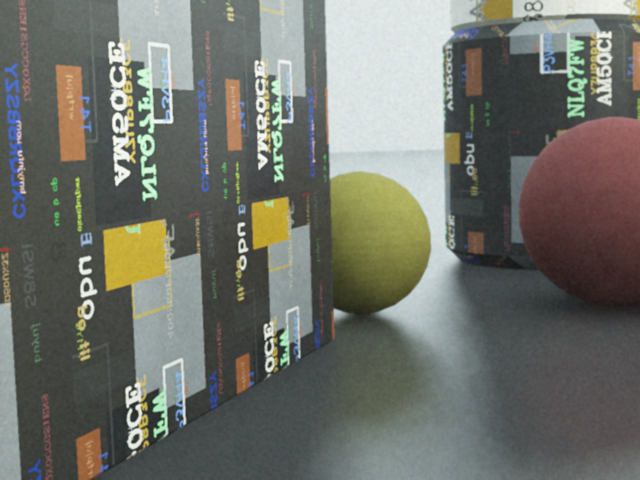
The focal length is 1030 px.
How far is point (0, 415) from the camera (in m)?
0.14
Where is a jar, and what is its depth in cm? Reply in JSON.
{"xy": [524, 105], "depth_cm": 38.3}
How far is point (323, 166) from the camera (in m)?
0.26
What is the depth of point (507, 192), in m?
0.39
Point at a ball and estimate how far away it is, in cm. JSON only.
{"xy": [587, 211], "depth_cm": 28.7}
